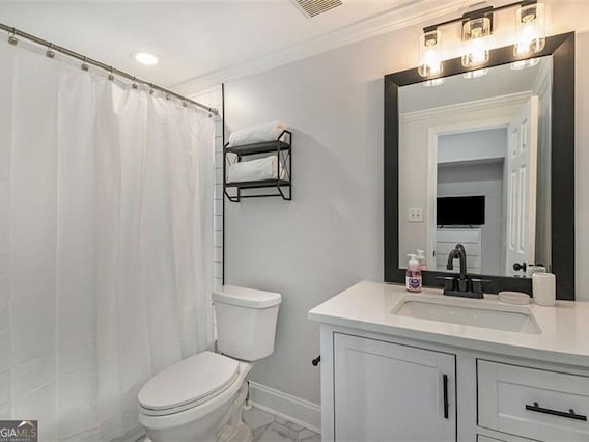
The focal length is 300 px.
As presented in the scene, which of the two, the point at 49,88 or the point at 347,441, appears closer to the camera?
the point at 347,441

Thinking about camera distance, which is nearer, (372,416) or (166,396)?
(372,416)

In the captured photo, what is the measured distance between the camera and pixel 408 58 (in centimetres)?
150

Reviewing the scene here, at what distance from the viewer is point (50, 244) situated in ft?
4.51

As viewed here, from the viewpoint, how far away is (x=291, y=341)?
1.85 meters

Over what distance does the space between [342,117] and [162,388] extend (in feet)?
5.40

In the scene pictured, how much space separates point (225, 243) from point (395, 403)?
151 centimetres

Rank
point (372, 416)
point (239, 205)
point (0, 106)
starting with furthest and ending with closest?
point (239, 205) → point (0, 106) → point (372, 416)

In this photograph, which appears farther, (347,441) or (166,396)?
(166,396)

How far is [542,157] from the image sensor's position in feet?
4.04

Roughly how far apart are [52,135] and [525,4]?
2.12 meters

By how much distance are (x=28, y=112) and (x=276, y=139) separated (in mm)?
1120

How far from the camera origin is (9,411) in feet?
4.15

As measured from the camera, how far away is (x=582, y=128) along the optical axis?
3.82 ft

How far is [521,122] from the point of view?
1.28 m

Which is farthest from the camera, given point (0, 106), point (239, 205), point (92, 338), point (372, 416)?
point (239, 205)

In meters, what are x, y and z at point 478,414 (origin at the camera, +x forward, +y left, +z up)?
(0.87, -0.55, -0.58)

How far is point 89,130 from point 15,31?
1.39 feet

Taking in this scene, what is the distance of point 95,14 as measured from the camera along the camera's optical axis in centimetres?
156

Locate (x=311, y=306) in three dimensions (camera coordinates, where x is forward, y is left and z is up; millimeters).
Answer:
(1776, -105, -510)

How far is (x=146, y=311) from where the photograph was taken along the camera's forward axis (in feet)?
5.69

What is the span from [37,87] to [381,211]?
5.49 ft

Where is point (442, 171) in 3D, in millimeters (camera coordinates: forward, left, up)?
(1434, -725, 241)
